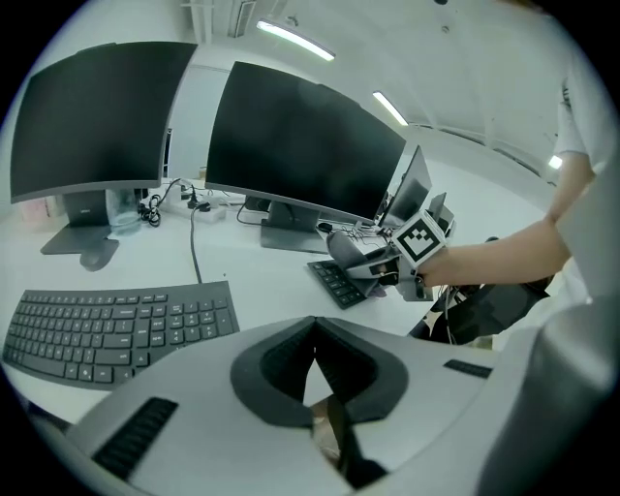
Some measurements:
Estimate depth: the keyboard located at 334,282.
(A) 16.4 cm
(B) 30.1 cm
(B) 30.1 cm

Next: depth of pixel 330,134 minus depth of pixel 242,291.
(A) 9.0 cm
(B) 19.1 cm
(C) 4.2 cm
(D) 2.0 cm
(A) 9.0 cm

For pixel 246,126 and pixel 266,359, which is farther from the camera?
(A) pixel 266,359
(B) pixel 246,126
(B) pixel 246,126

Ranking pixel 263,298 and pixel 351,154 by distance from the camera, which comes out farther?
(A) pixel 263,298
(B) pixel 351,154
(B) pixel 351,154

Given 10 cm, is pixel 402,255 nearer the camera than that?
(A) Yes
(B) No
(B) No

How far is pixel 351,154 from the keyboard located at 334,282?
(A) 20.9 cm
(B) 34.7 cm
(B) 34.7 cm

